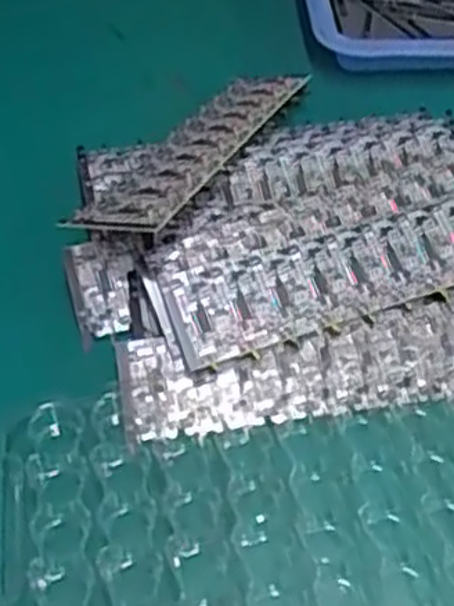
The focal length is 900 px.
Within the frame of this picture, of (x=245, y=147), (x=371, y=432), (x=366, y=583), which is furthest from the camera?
(x=245, y=147)

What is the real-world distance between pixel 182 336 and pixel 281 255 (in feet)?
0.166

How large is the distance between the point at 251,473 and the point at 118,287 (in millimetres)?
99

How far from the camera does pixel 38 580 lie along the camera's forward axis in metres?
0.279

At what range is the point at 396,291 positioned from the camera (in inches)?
13.59

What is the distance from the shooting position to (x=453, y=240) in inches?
13.99

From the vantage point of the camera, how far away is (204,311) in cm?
33.3

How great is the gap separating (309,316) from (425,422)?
0.197 feet

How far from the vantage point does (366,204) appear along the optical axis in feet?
1.179

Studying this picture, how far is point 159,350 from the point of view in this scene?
1.106ft

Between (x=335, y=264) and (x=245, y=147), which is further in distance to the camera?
(x=245, y=147)

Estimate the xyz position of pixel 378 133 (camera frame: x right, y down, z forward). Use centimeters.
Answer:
(6.8, -7.6, 39.7)

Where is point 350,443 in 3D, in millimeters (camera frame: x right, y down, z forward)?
(42, 48, 306)

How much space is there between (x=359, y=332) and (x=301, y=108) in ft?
0.466

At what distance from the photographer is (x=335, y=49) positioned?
453 millimetres

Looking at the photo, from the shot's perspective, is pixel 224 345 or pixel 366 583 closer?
pixel 366 583

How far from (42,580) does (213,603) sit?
0.173 ft

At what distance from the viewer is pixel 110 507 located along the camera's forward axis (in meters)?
0.294

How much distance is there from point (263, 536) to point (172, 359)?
79 millimetres

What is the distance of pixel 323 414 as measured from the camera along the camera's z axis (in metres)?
0.334

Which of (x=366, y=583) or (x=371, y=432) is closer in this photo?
(x=366, y=583)

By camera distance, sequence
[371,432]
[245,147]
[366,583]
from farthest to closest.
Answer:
[245,147], [371,432], [366,583]

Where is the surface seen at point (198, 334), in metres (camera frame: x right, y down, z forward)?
(-0.010, 0.011, 0.330)
